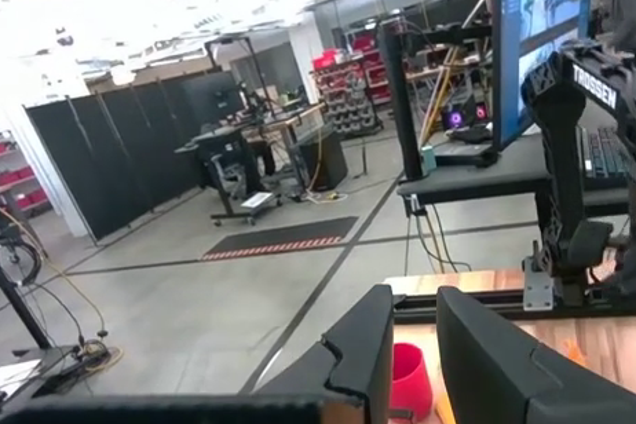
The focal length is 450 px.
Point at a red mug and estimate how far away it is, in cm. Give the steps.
Pixel: (412, 386)
Endpoints: (410, 344), (410, 410)
Size in the image = 410 - 344 = 66 px
Actual size ≈ 9.5 cm
Depth = focal length × actual size / size in the image = 450 × 9.5 / 66 = 64.8 cm
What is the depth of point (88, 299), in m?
3.658
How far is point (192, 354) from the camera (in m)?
2.561
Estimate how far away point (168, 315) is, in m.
3.088
